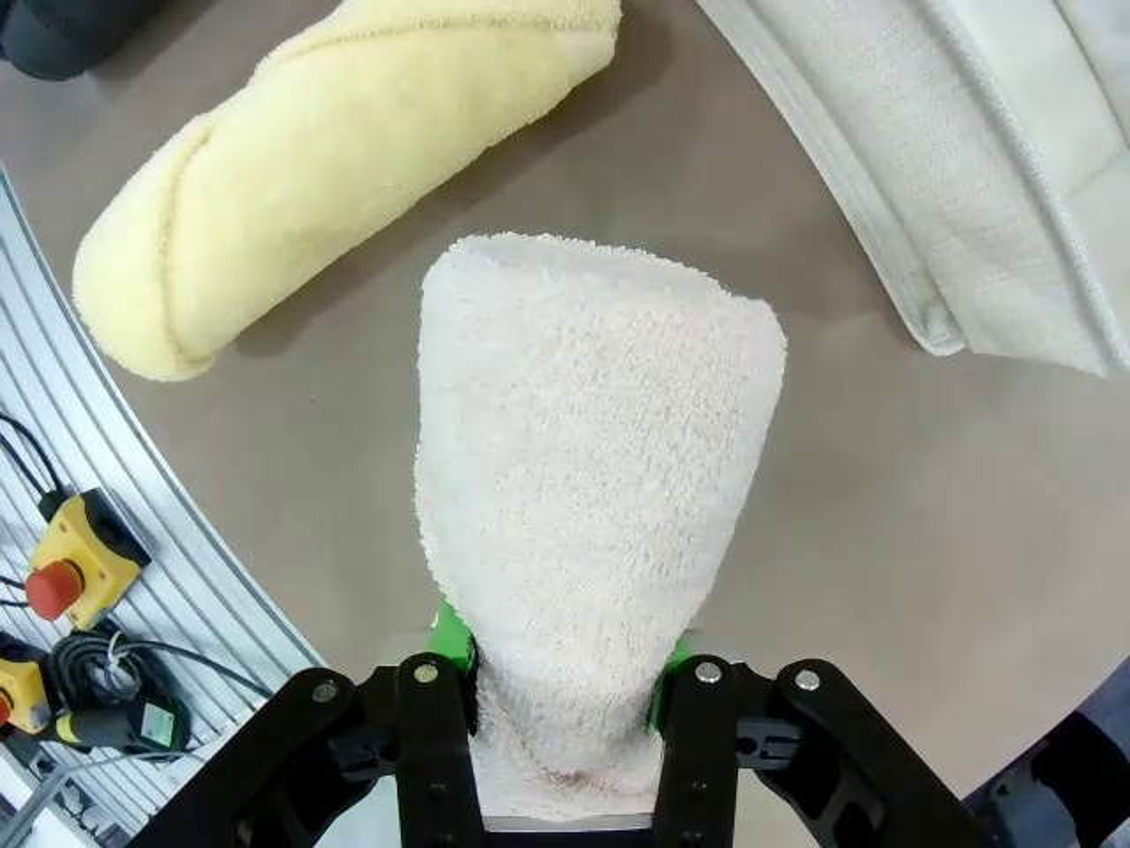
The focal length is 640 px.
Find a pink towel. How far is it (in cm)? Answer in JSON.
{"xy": [592, 513], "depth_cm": 9.8}
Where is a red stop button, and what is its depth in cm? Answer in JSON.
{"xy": [71, 532], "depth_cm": 37.2}
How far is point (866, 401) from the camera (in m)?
0.27
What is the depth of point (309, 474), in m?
0.27
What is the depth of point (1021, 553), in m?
0.29
